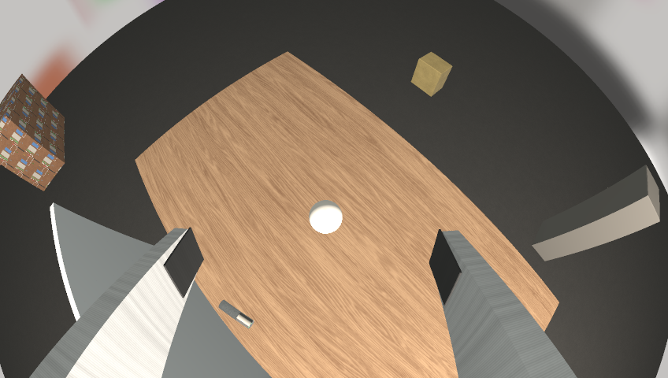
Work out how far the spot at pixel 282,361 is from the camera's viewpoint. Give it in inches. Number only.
13.8
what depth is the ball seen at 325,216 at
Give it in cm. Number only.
39.4
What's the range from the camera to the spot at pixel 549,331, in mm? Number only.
996
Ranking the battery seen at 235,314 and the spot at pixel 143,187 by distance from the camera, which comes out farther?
spot at pixel 143,187
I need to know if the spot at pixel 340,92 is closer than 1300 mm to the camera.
yes
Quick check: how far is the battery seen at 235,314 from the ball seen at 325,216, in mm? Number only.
227
